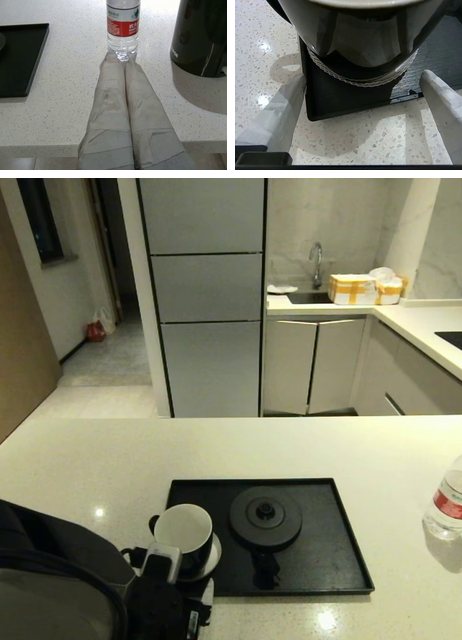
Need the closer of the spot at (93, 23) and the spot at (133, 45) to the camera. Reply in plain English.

Looking at the spot at (93, 23) and the spot at (133, 45), what sits nearer the lens is the spot at (133, 45).

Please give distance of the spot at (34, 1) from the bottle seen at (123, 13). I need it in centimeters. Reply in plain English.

The distance of the spot at (34, 1) from the bottle seen at (123, 13) is about 40.3 cm.

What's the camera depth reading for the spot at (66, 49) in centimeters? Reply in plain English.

From the viewpoint of this photo, the spot at (66, 49) is 48.4 cm away.

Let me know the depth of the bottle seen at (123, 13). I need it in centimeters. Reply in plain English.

Seen from the camera, the bottle seen at (123, 13) lies at a depth of 38.1 cm.

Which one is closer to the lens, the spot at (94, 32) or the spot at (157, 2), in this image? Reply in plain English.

Weighing the spot at (94, 32) against the spot at (157, 2) for camera distance, the nearer is the spot at (94, 32).

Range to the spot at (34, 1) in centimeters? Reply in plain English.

Judging by eye, the spot at (34, 1) is 65.9 cm from the camera.

